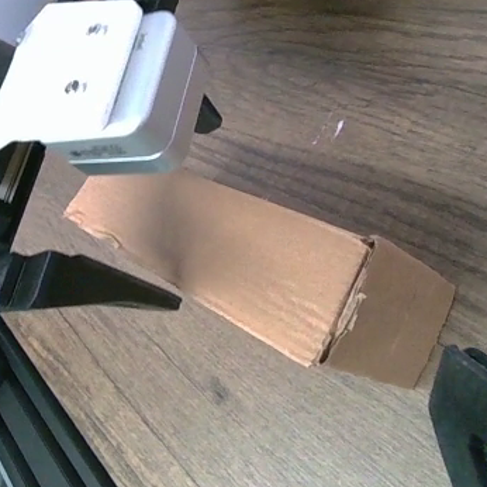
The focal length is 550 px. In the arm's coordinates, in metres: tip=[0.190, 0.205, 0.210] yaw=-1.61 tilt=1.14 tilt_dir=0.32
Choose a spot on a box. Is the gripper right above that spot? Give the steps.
Box: at (334, 297)
Spot straight below the gripper: (475, 472)
Error right in the picture: about -0.012 m
Error up in the picture: about 0.051 m
Picture right, in the arm's axes = (cos(yaw), sin(yaw)) = (cos(-1.61), sin(-1.61)) = (-0.039, -0.999)
Picture up, in the arm's axes = (-sin(yaw), cos(yaw)) = (0.999, -0.039)
Move = error right * picture right + error up * picture up = -0.012 * (-0.039, -0.999) + 0.051 * (0.999, -0.039) = (0.051, 0.010) m
Goal = tip + move = (0.190, 0.205) + (0.051, 0.010) = (0.241, 0.215) m
Distance to move = sqrt(0.051^2 + 0.010^2) = 0.052 m
Lined up (within 0.02 m)? 0.052 >= 0.02, so no
